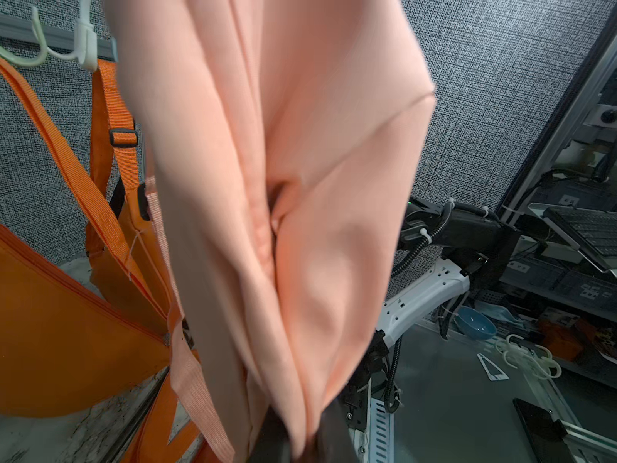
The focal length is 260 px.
### Camera-to-spot at column 33, row 353 range?
30 cm

### Say the depth of the spot at column 20, row 176.
52 cm

### Under 96 cm from the camera, the spot at column 10, row 116?
yes

